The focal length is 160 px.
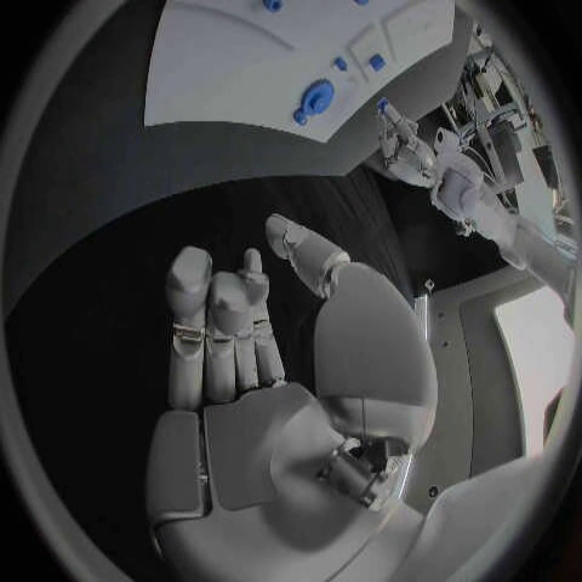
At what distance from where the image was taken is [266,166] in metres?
0.34

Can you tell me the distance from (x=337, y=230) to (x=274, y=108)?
1.35 m

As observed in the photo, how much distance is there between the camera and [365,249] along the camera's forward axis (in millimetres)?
1807

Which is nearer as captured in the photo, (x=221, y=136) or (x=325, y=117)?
(x=221, y=136)

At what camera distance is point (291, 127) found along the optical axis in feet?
0.82

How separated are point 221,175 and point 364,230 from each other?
196.8 centimetres

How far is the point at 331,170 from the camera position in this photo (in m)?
0.60

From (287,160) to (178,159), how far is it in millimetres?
272

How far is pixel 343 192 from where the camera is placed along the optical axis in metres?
1.62

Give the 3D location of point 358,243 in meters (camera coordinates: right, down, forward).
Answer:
(0.803, -0.417, 1.691)

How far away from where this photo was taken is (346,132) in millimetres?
358

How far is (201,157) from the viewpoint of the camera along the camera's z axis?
0.662 feet

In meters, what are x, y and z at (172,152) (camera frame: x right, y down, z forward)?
(-0.152, -0.148, 0.158)

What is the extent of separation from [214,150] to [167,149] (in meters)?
0.08

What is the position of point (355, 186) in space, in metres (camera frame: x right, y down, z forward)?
(0.912, -1.088, 1.865)

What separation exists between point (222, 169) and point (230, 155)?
0.093ft

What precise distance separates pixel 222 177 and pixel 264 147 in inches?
3.79

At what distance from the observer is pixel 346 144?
432 mm

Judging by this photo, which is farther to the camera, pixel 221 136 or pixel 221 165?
pixel 221 165

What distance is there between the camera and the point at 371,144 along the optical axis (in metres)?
0.51
